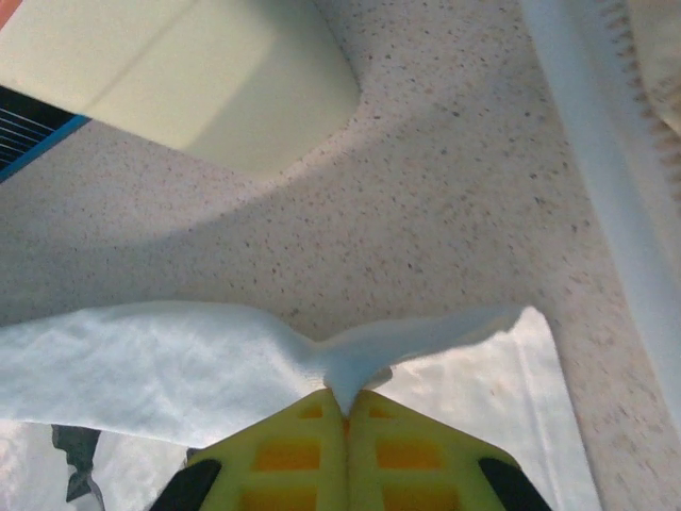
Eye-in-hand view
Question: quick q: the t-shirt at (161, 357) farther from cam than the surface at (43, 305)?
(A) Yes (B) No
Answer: B

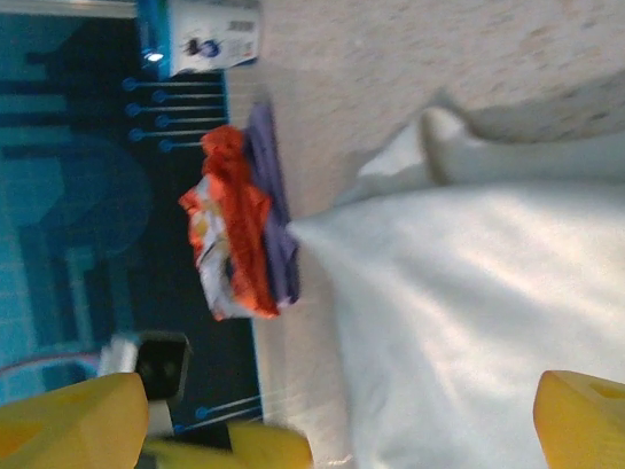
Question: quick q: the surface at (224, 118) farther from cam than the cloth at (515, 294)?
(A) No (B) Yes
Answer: B

